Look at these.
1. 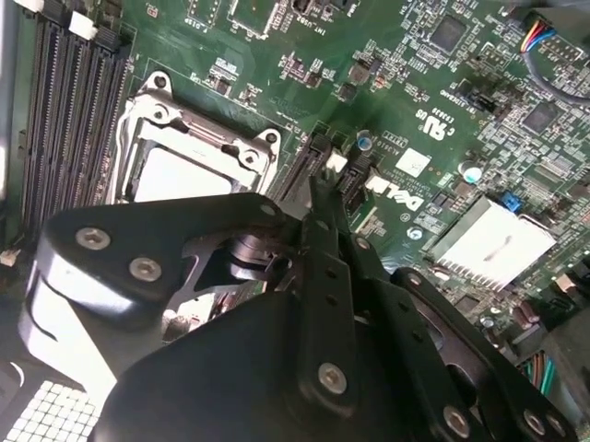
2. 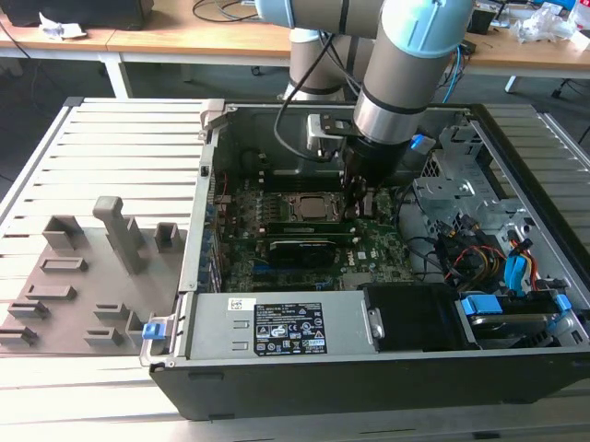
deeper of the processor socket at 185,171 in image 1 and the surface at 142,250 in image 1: the processor socket at 185,171 in image 1
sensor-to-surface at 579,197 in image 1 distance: 18.2 centimeters
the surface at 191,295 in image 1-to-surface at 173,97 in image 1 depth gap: 7.1 centimeters
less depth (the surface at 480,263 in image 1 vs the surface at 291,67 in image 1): the surface at 291,67 in image 1
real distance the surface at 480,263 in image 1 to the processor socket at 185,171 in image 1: 16.1 centimeters
